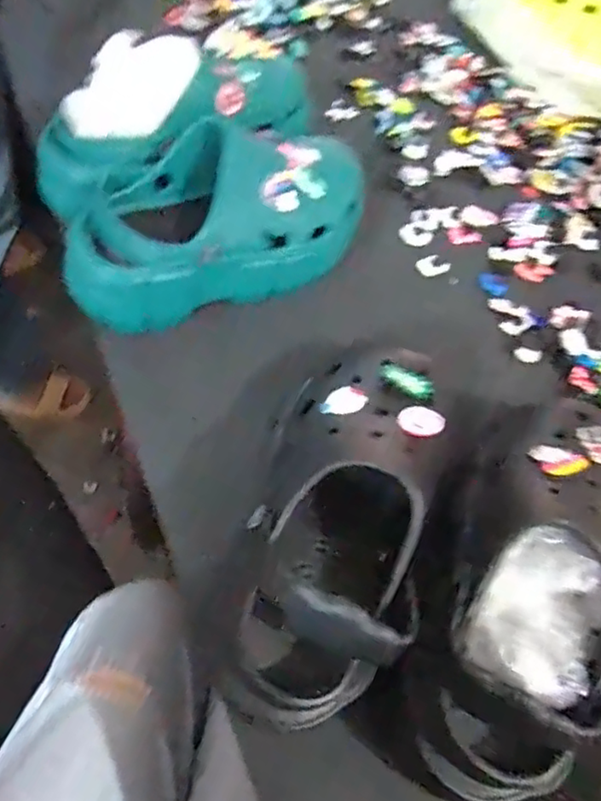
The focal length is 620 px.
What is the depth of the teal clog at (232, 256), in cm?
51.6
